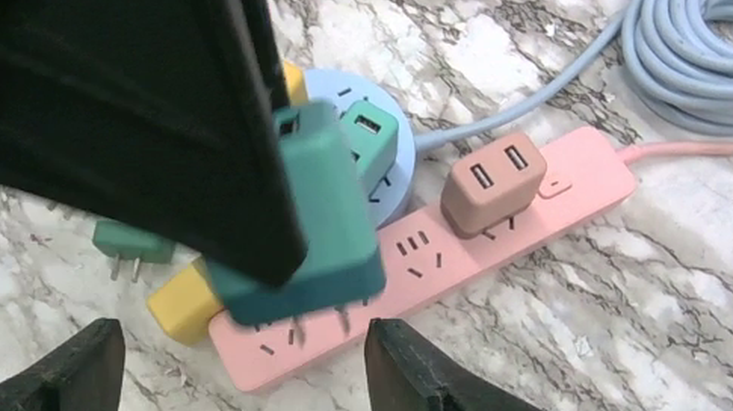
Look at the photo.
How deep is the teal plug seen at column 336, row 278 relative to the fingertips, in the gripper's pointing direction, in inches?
0.5
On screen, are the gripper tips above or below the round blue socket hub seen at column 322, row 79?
Below.
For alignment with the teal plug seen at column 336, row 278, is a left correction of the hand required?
No.
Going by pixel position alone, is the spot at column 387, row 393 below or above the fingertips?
Below.
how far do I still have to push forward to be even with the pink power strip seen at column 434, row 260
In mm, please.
126
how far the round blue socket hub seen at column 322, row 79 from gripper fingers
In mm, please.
254
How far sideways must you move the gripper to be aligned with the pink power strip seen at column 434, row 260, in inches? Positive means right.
3.5
